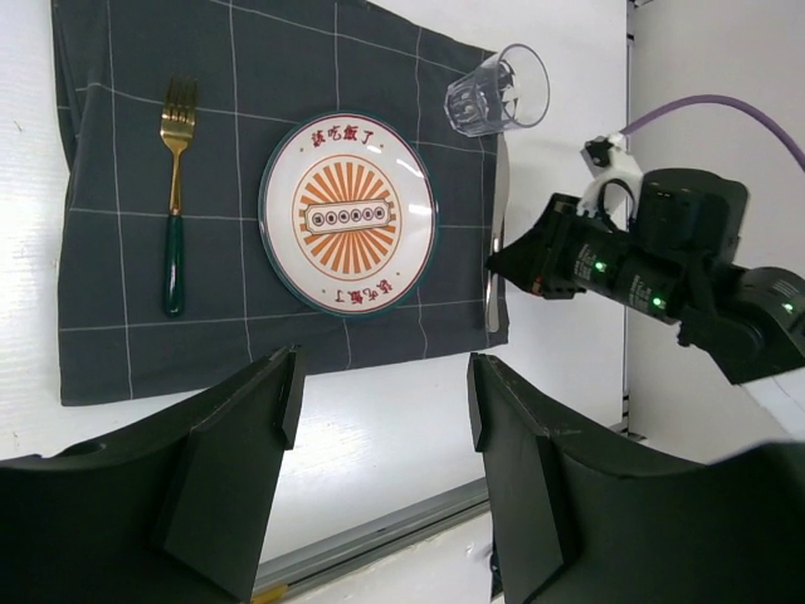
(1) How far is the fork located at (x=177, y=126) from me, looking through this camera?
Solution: 39.7cm
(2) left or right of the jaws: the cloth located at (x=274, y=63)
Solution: left
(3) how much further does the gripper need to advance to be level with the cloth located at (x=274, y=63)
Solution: 36.4cm
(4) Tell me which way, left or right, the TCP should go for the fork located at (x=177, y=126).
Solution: left
